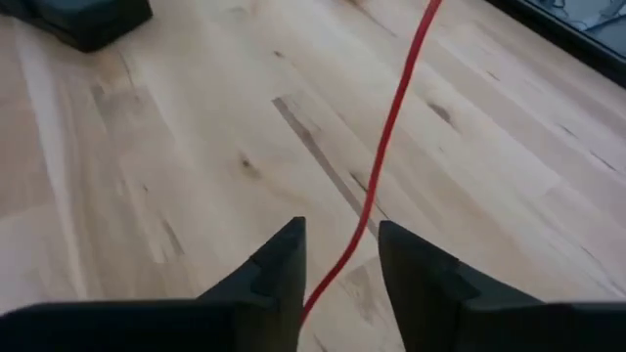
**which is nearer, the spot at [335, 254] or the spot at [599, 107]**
The spot at [335, 254].

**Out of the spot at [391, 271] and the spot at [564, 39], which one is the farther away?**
The spot at [564, 39].

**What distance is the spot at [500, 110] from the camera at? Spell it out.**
Thirty-one centimetres.

